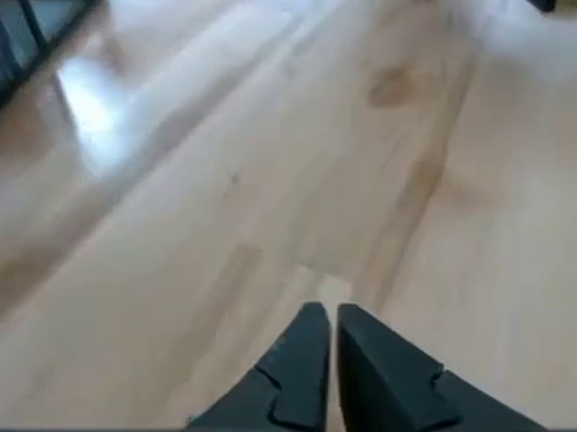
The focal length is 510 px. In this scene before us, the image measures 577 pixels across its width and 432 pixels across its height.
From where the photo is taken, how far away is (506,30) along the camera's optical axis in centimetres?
29.1

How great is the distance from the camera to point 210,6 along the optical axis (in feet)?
1.061

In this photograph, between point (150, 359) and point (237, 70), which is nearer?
point (150, 359)

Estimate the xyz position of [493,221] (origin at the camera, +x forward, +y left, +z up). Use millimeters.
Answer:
(190, -78, -2)

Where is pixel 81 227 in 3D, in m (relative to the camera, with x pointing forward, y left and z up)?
(0.187, 0.077, -0.004)

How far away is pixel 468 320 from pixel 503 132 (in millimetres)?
107

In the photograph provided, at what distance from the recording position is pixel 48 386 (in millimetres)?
145

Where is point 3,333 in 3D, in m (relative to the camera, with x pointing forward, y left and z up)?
(0.157, 0.090, -0.037)

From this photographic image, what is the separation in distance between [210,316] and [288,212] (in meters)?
0.054

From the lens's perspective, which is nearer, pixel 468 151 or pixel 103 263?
pixel 103 263

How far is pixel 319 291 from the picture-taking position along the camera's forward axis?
0.168 meters

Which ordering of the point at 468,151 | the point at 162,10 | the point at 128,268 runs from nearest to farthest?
the point at 128,268, the point at 468,151, the point at 162,10

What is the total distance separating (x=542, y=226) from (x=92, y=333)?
0.163m

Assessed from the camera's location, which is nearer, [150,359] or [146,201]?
[150,359]

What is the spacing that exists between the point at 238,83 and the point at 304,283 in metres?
0.131

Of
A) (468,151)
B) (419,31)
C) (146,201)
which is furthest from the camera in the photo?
(419,31)

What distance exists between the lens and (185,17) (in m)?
0.313

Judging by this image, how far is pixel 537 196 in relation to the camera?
0.199 m

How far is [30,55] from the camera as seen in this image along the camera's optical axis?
0.269 metres

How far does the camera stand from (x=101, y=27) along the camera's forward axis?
0.304 metres

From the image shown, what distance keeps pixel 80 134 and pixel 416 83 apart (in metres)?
0.163

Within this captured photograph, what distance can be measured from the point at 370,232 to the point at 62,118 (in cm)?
15.3

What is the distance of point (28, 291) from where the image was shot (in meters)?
0.168
